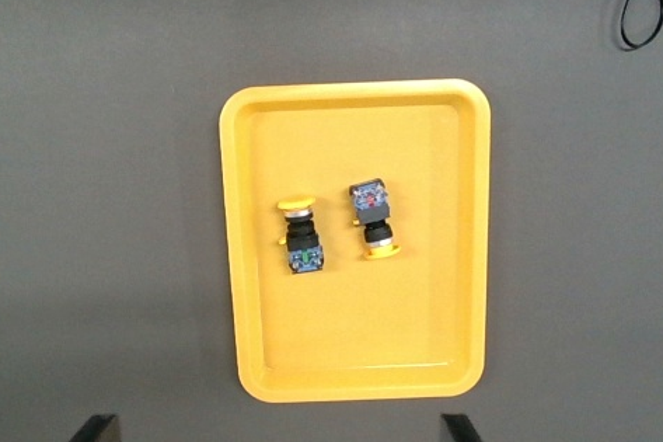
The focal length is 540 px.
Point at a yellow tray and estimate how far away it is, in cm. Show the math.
Pixel: (390, 327)
Opposite edges: (353, 83), (364, 397)
Size in the image = √((364 - 353)² + (397 - 83)²) = 314 px
Physical size ≈ 33.2 cm
Depth = focal length × physical size / size in the image = 540 × 33.2 / 314 = 57.1 cm
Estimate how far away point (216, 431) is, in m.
0.63
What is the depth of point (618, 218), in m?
0.57
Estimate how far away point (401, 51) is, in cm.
54.3
